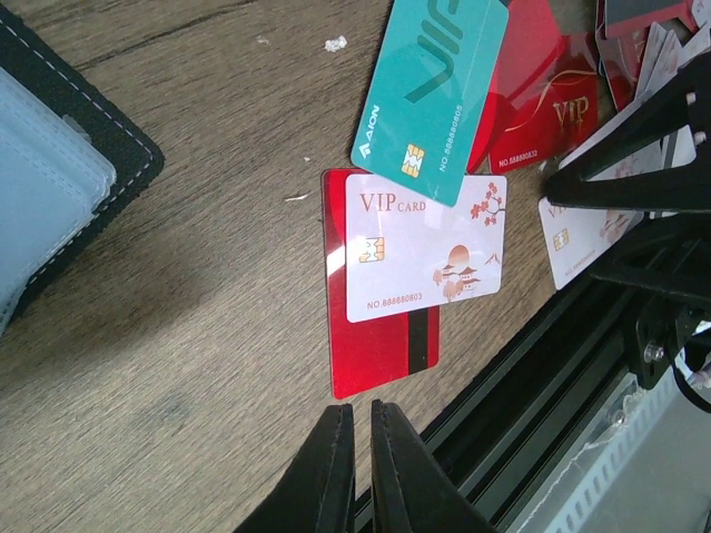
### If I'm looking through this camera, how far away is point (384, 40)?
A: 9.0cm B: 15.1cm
B

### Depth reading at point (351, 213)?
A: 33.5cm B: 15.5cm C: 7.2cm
B

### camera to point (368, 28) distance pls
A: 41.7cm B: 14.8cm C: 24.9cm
B

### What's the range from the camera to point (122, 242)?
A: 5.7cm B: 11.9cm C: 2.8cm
B

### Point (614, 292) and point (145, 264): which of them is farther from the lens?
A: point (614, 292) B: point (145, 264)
A

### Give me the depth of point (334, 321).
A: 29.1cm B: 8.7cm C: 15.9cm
C

